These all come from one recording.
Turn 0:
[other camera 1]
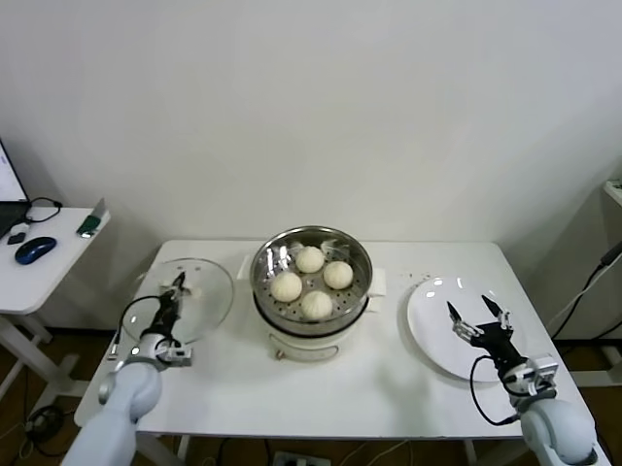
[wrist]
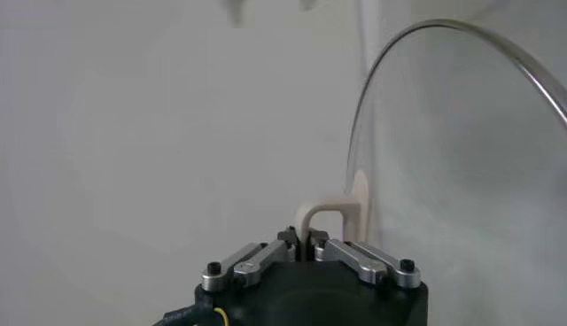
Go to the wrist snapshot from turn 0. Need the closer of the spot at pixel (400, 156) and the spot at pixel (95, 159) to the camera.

spot at pixel (400, 156)

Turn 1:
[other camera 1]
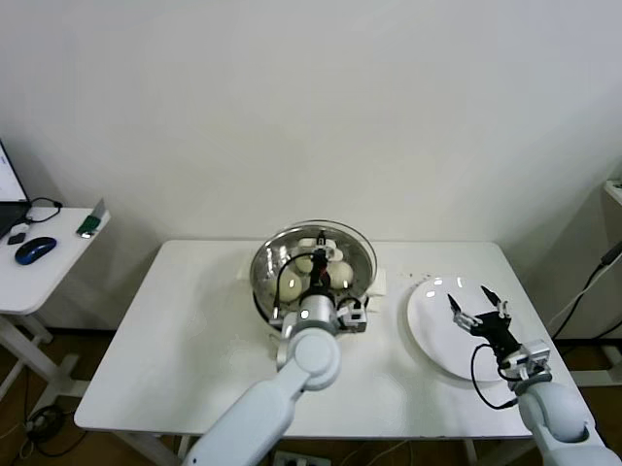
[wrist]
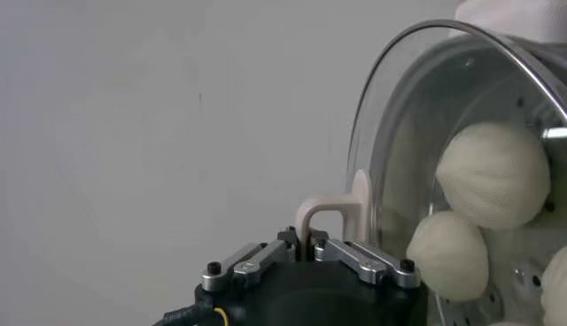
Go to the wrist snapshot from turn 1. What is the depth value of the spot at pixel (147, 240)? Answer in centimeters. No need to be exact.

52

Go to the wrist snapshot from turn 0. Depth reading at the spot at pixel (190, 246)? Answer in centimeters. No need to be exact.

53

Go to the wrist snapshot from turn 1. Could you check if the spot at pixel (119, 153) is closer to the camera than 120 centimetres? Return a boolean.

True

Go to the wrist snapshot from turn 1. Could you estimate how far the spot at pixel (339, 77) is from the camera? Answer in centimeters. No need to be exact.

49

